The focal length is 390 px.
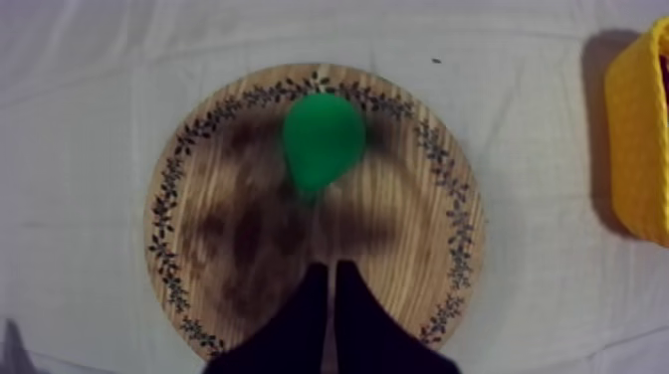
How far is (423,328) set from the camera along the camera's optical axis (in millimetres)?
319

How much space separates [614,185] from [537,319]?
0.15m

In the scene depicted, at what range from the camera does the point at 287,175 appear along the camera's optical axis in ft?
1.08

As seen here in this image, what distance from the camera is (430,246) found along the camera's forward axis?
0.32m

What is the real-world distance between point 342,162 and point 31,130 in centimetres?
37.0

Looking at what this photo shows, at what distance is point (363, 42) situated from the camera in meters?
0.33

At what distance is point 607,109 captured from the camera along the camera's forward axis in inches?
12.68

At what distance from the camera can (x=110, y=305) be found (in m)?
0.34

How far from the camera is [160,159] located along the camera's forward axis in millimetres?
324

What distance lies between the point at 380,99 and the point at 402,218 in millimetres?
102

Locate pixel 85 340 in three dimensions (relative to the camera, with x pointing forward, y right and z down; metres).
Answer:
(0.336, -0.291, 0.170)

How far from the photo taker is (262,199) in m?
0.33

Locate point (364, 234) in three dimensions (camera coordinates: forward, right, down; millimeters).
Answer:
(327, 16, 38)

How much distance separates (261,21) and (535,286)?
14.13 inches

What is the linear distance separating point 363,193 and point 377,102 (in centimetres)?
7.7

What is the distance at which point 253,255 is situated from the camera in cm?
33.0

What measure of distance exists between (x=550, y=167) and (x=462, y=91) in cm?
11.0

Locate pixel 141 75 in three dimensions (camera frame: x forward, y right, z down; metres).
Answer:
(0.334, -0.202, -0.113)
